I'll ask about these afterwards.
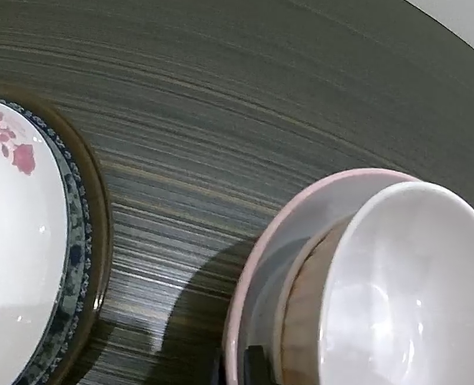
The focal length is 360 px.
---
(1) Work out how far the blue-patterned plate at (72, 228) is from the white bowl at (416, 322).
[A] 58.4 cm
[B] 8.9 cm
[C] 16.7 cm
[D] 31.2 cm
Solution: [C]
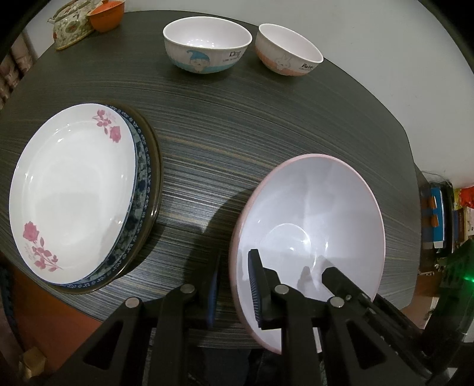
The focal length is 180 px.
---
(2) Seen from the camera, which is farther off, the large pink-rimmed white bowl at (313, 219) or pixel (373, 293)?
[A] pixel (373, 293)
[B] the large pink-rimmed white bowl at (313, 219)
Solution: [B]
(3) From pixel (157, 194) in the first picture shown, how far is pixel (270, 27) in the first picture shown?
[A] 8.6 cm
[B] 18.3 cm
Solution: [B]
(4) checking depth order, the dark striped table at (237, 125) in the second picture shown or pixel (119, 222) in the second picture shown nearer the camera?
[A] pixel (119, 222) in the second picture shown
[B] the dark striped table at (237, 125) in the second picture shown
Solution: [A]
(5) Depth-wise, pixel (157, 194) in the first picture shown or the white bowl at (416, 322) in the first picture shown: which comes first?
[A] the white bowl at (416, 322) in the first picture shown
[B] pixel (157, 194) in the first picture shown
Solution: [A]
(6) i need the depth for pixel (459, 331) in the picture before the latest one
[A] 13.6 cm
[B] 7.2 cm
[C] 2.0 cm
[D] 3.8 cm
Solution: [A]
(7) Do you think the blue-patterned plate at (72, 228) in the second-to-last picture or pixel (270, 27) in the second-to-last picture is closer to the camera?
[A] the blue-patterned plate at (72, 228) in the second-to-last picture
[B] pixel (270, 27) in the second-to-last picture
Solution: [A]
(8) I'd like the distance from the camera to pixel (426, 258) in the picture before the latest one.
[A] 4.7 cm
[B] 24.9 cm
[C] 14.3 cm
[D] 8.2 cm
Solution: [C]
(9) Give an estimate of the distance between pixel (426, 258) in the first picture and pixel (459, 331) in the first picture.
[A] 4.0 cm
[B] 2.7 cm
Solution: [A]
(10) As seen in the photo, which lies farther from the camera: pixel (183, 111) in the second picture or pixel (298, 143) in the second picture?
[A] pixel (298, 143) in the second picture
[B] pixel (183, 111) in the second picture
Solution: [A]
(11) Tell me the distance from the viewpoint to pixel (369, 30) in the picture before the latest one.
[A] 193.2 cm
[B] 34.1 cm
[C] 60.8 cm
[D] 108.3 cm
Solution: [B]
